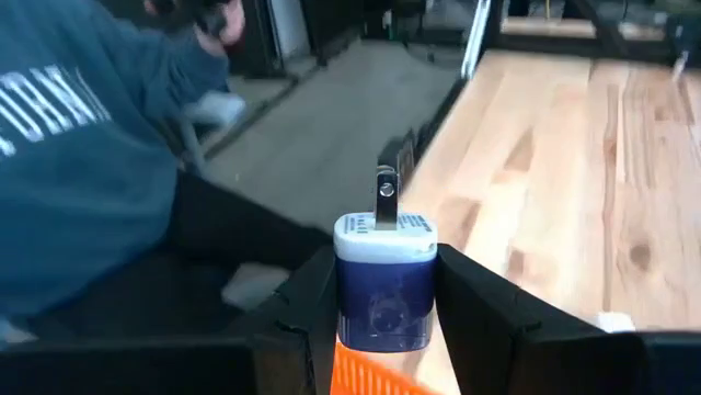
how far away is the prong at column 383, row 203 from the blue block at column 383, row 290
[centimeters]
The actual distance between the blue block at column 383, row 290 and the prong at column 383, row 203 is close to 2.3 cm.
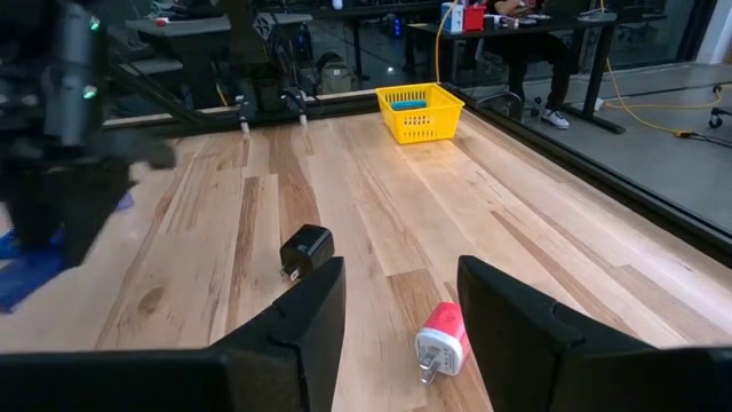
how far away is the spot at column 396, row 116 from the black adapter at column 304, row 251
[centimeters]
The actual distance between the black adapter at column 304, row 251 and the spot at column 396, row 116 is close to 33.1 cm.
